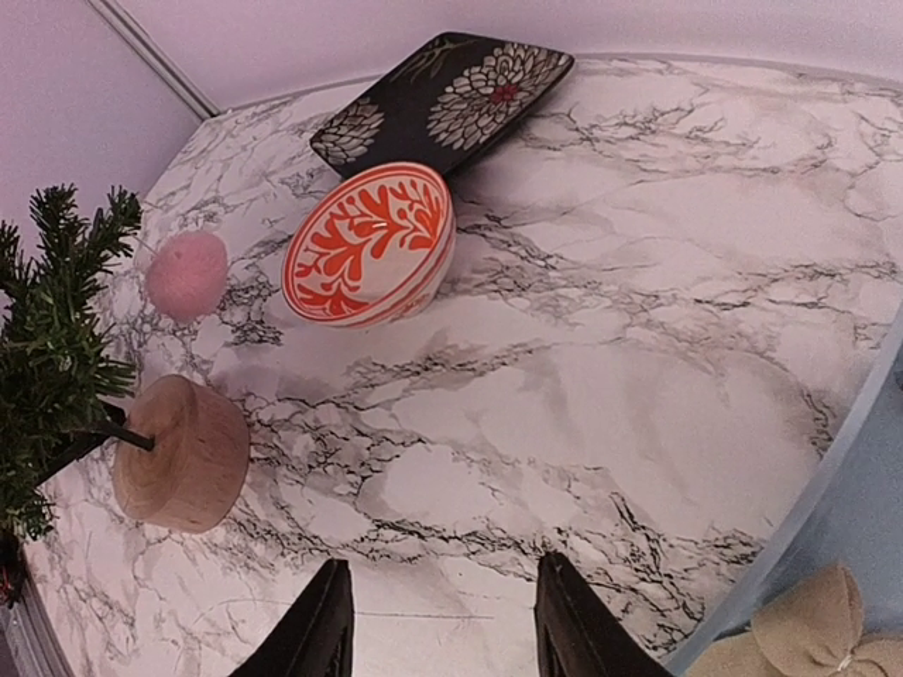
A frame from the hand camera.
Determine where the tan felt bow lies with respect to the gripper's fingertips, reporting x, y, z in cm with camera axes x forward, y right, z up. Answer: 2.5, 13.5, -5.8
